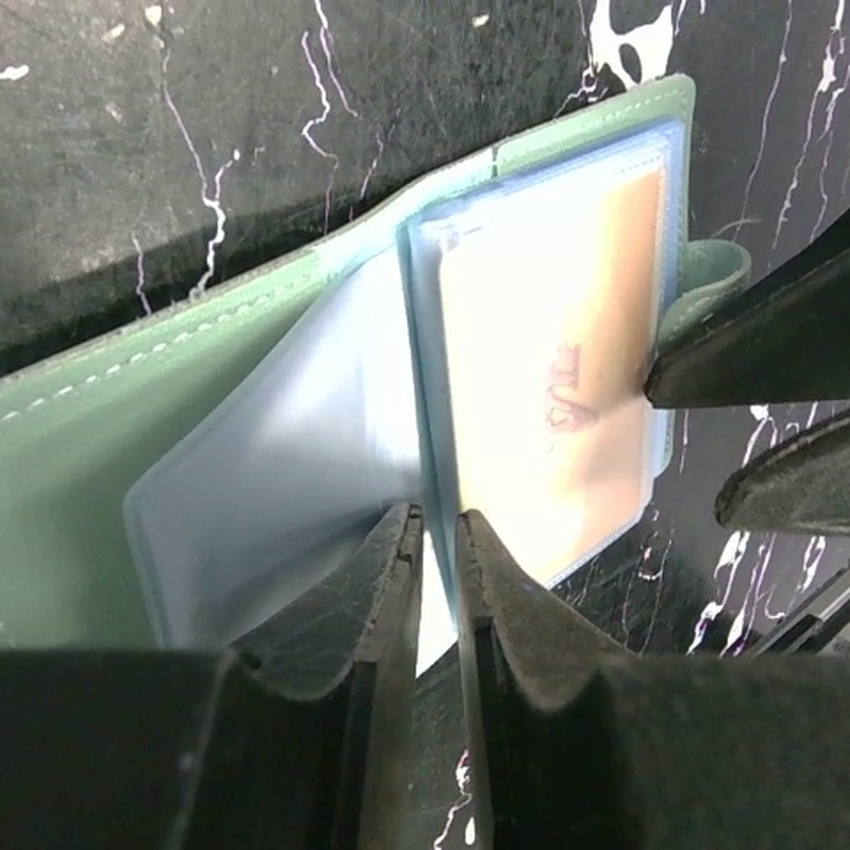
Input: Measure how far the card holder near (2, 473) is from the gripper's fingertips. (Unit: centimetres) Answer in JSON.
Output: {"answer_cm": 7.8}
